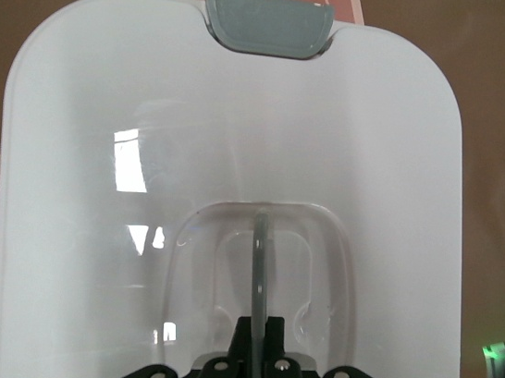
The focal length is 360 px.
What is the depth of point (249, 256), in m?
0.189
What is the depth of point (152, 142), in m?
0.173
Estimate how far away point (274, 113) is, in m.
0.183
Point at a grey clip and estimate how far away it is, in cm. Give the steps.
Pixel: (252, 23)
Endpoints: (208, 15), (327, 35)
Size in pixels = sqrt((327 - 208)^2 + (35 - 15)^2) = 121 px
Actual size: about 5.7 cm
Depth = focal length * actual size / size in pixels = 360 * 5.7 / 121 = 17.0 cm
